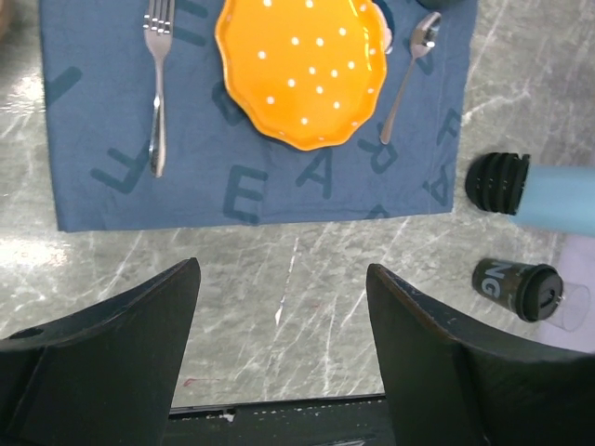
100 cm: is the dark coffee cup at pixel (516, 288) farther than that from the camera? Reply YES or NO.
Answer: NO
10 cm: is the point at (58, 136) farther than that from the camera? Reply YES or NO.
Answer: YES
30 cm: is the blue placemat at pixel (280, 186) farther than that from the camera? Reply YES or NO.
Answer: YES
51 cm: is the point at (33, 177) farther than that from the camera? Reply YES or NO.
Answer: NO
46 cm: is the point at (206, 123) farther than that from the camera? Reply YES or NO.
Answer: NO
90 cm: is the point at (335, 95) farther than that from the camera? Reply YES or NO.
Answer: NO
